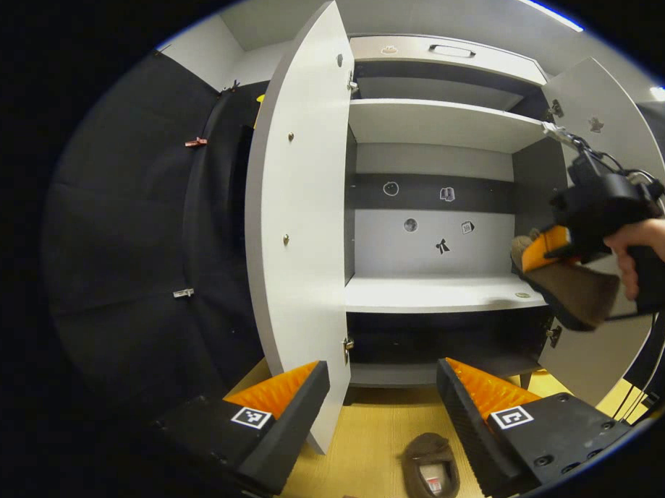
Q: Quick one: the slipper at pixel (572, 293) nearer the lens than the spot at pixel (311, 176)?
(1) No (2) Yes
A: 2
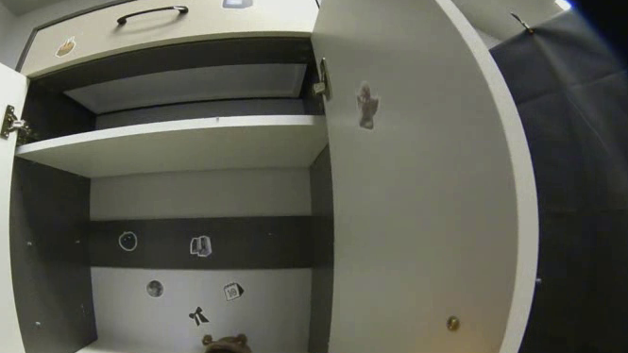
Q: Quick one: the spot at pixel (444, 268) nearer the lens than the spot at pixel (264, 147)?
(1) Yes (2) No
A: 1
